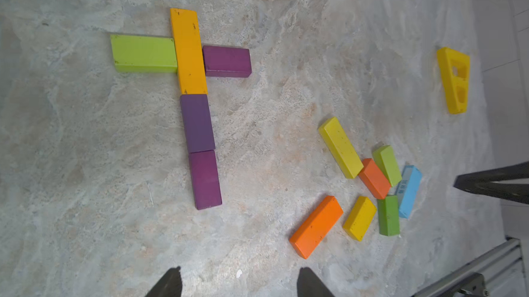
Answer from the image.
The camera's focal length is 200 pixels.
Along the tool's pointing axis, how far past the tip is the yellow-orange block at <184, 18> in cm?
Around 20.0 cm
How far off is the lime green block at <142, 53> from the fingertips in each gripper direction in cm?
Left 10.0 cm, up 8.7 cm and forward 16.4 cm
Looking at this frame, should the TCP go left to align with the orange-yellow block at <322, 219>?
No
How far ahead along the tool axis is the purple block at <226, 61> from the TCP in cm?
Around 19.7 cm
Would you need to slide right to line up with the yellow-orange block at <184, 18>?
No
If you want to line up with the purple block at <226, 61>, is it a left or a right move?
Left
Wrist camera view: which way, up or down, to aim the gripper at the yellow-orange block at <184, 18>?
Up
How far ahead of the fingertips is the orange-yellow block at <322, 219>, measured along the gripper's pointing direction in cm?
Around 14.4 cm
